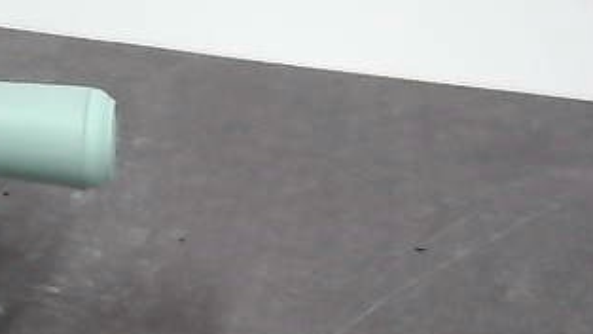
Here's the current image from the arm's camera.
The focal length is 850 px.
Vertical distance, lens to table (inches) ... 8.7
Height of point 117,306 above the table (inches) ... 0.0
